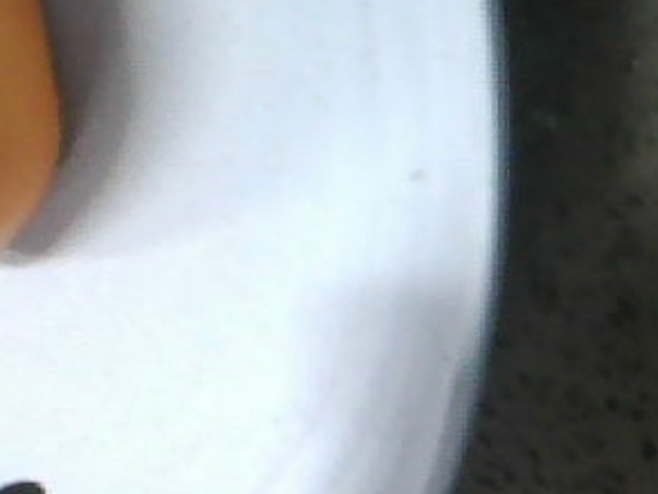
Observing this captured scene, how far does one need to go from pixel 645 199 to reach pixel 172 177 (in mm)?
79

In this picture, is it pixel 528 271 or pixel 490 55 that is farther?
pixel 528 271

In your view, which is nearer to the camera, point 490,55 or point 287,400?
point 490,55

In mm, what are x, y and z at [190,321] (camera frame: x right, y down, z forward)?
(-23, 12, 184)

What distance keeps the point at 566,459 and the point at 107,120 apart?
0.096 m

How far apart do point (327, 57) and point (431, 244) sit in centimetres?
3.4

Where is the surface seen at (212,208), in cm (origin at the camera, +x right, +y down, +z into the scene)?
(-1.8, -0.6, 17.9)

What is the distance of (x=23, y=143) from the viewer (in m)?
0.168

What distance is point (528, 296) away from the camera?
0.499 ft

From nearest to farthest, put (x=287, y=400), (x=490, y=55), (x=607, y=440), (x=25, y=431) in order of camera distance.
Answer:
(x=490, y=55)
(x=607, y=440)
(x=287, y=400)
(x=25, y=431)

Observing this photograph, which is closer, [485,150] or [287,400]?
[485,150]

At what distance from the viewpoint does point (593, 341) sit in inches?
5.78

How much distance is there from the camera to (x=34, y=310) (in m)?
0.207

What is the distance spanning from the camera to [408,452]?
0.467 feet

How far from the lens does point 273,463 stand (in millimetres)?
174

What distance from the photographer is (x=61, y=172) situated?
0.200m

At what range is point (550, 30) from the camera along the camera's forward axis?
0.478 feet

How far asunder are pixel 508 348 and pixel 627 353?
0.018 meters

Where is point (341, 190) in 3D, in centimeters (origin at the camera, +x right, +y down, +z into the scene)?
(0.2, -0.8, 16.2)

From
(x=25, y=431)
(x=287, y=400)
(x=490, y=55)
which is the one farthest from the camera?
(x=25, y=431)

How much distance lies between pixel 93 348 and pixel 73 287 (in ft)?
0.037

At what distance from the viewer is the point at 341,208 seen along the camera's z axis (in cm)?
16.2

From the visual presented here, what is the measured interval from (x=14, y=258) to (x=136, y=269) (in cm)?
3.1
